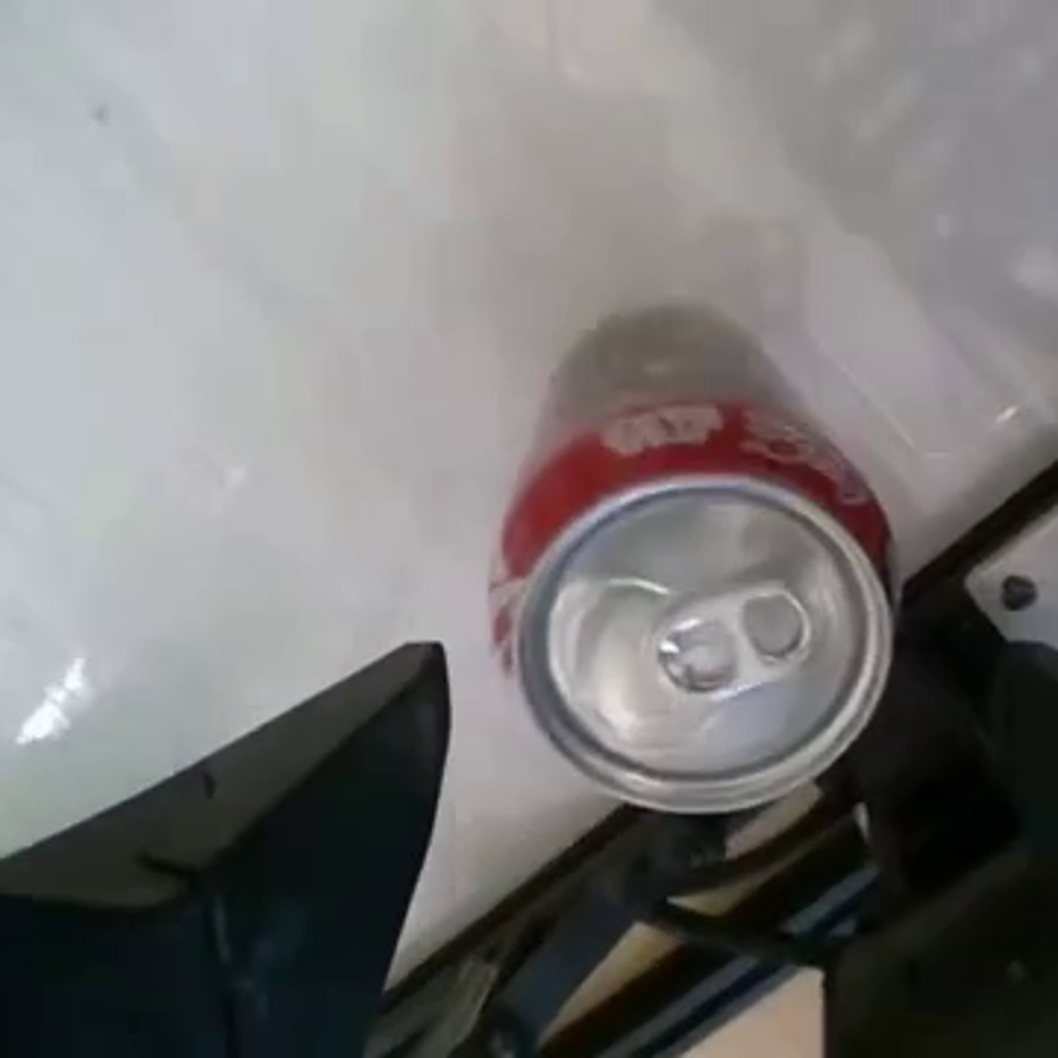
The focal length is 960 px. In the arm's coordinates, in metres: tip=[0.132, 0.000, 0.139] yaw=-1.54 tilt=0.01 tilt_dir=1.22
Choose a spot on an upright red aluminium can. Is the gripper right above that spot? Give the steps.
Upright red aluminium can: at (703, 630)
Spot straight below the gripper: (717, 561)
Offset right in the picture ≈ -0.001 m
Offset up in the picture ≈ -0.010 m
Picture right, in the arm's axes = (cos(yaw), sin(yaw)) = (cos(-1.54), sin(-1.54)) = (0.031, -1.000)
Picture up, in the arm's axes = (-sin(yaw), cos(yaw)) = (1.000, 0.031)
Move = offset right * picture right + offset up * picture up = -0.001 * (0.031, -1.000) + (-0.010) * (1.000, 0.031) = (-0.010, 0.001) m
New position = tip + move = (0.132, 0.000) + (-0.010, 0.001) = (0.122, 0.001) m
Distance to move = sqrt((-0.010)^2 + 0.001^2) = 0.010 m
Lined up (within 0.02 m)? 0.010 < 0.02, so yes
